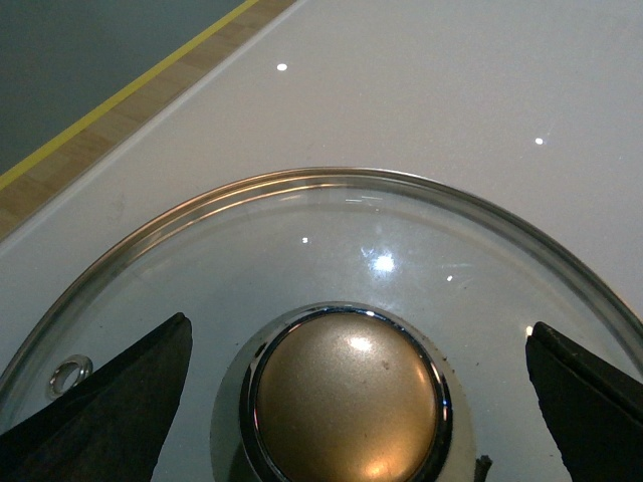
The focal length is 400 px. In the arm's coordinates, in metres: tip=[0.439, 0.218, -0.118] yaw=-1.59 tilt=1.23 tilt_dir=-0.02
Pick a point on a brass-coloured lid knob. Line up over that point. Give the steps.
Brass-coloured lid knob: at (347, 403)
Going straight down, the gripper lands at: (356, 330)
Error right in the picture ≈ -0.005 m
Error up in the picture ≈ -0.023 m
Picture right, in the arm's axes = (cos(yaw), sin(yaw)) = (cos(-1.59), sin(-1.59)) = (-0.019, -1.000)
Picture up, in the arm's axes = (-sin(yaw), cos(yaw)) = (1.000, -0.019)
Move = error right × picture right + error up × picture up = -0.005 × (-0.019, -1.000) + (-0.023) × (1.000, -0.019) = (-0.023, 0.005) m
Goal = tip + move = (0.439, 0.218) + (-0.023, 0.005) = (0.416, 0.223) m
Distance to move = √((-0.023)² + 0.005²) = 0.024 m
Lined up already (within 0.02 m)? 0.024 ≥ 0.02, so no
